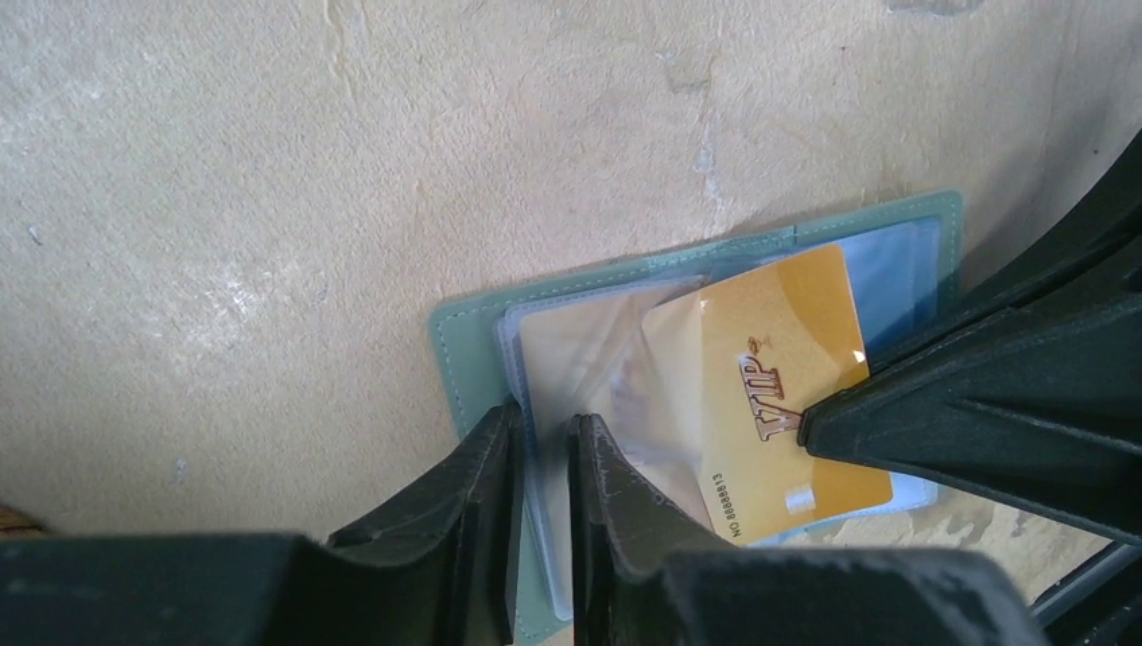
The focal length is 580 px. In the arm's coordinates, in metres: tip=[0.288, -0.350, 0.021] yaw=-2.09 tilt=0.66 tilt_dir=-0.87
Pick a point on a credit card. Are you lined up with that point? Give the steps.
Credit card: pixel (781, 378)
Spot straight below the gripper: (543, 410)
Error right in the picture ≈ 0.064 m
Error up in the picture ≈ 0.008 m
Picture right, in the arm's axes = (cos(yaw), sin(yaw)) = (cos(-2.09), sin(-2.09)) = (-0.496, -0.868)
Picture up, in the arm's axes = (-sin(yaw), cos(yaw)) = (0.868, -0.496)
Move = error right × picture right + error up × picture up = 0.064 × (-0.496, -0.868) + 0.008 × (0.868, -0.496) = (-0.025, -0.060) m
New position = tip + move = (0.288, -0.350) + (-0.025, -0.060) = (0.263, -0.410) m
Length of the move = √((-0.025)² + (-0.060)²) = 0.065 m
Lined up (within 0.02 m)? 0.065 ≥ 0.02, so no
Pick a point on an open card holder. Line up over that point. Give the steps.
Open card holder: pixel (463, 350)
Spot straight below the gripper: (543, 410)
Error right in the picture ≈ -0.020 m
Error up in the picture ≈ 0.017 m
Picture right, in the arm's axes = (cos(yaw), sin(yaw)) = (cos(-2.09), sin(-2.09)) = (-0.496, -0.868)
Picture up, in the arm's axes = (-sin(yaw), cos(yaw)) = (0.868, -0.496)
Move = error right × picture right + error up × picture up = -0.020 × (-0.496, -0.868) + 0.017 × (0.868, -0.496) = (0.025, 0.009) m
New position = tip + move = (0.288, -0.350) + (0.025, 0.009) = (0.313, -0.341) m
Length of the move = √(0.025² + 0.009²) = 0.027 m
Lined up to begin with (within 0.02 m)? 0.027 ≥ 0.02, so no
